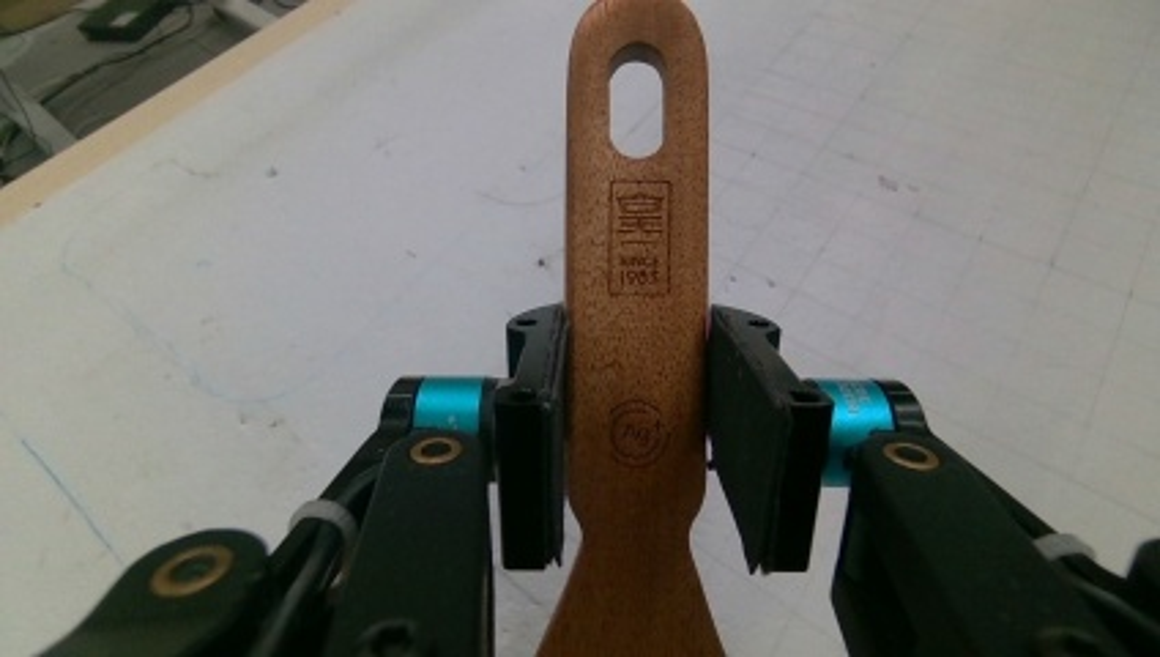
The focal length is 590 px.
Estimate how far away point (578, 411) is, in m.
0.093
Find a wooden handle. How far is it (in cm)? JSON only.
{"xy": [633, 609], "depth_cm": 9.2}
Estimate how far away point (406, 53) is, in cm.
34.1
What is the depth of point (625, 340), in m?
0.092
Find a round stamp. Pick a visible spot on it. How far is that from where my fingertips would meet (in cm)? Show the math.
Where the fingertips would meet: pixel (634, 361), depth ≈ 11.2 cm
Round stamp: pixel (638, 428), depth ≈ 9.2 cm
Forward = object depth - fingertip depth = 9.2 - 11.2 = -2.0 cm
Right of the fingertips ≈ -0.1 cm
Down from the fingertips ≈ 0.9 cm
Distance = √(forward² + right² + down²) = √((-2.0)² + (-0.1)² + 0.9²) = 2.2 cm
